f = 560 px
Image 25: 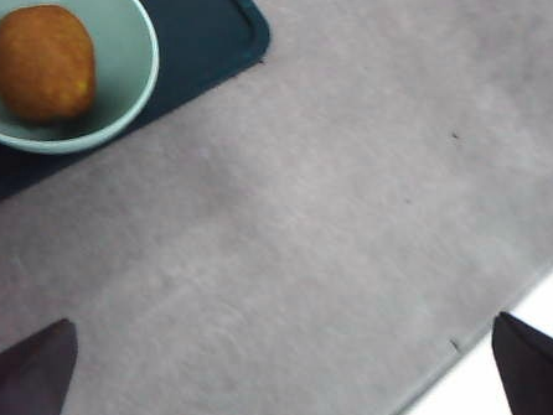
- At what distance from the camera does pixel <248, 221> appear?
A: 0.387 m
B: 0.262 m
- A
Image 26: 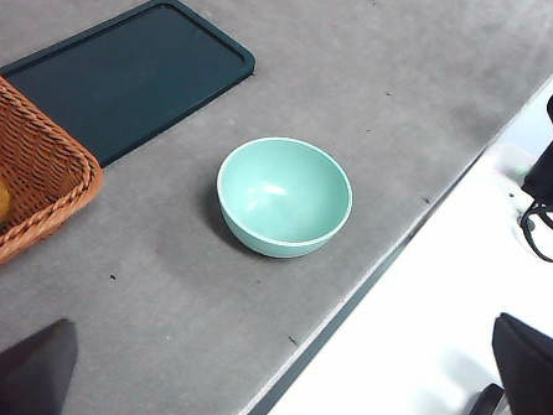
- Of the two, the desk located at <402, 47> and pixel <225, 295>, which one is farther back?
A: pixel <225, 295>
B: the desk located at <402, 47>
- B
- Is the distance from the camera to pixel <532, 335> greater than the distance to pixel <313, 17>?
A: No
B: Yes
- A
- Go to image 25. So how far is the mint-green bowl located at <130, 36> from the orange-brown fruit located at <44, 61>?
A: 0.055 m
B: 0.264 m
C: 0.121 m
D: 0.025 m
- A
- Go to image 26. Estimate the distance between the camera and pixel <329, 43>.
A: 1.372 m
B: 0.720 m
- B
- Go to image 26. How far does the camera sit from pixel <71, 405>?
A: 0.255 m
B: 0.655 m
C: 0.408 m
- C
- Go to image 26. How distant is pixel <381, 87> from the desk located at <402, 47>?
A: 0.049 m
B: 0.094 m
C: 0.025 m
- B
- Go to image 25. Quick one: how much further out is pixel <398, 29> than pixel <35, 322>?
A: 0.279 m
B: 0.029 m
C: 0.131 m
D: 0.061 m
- C
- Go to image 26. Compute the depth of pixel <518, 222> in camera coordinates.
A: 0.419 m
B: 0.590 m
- B
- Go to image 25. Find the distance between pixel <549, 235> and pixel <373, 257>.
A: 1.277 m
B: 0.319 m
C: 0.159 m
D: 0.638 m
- C
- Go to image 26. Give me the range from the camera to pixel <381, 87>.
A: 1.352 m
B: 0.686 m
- B
